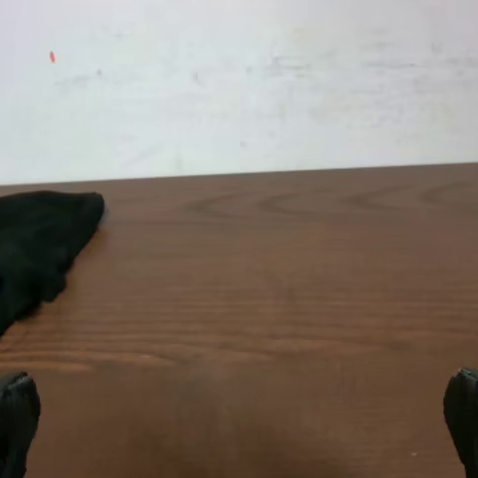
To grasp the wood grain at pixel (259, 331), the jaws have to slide right.
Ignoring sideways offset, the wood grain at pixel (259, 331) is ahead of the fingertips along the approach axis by 21.1 cm.
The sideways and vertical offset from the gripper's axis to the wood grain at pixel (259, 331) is 1.3 cm to the right and 14.8 cm down.
